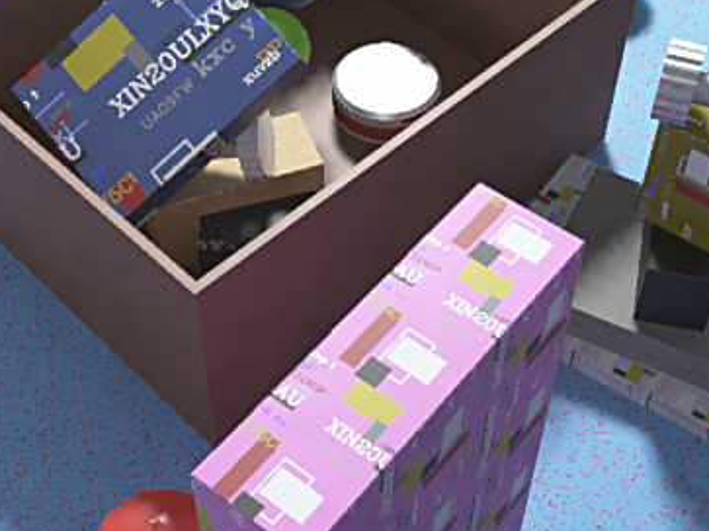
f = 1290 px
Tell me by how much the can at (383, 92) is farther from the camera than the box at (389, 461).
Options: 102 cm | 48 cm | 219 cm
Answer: 48 cm
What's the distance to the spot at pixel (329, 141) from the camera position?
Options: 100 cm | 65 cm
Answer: 100 cm
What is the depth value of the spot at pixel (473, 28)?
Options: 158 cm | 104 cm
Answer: 104 cm
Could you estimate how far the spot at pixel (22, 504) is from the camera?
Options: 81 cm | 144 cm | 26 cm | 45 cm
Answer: 81 cm
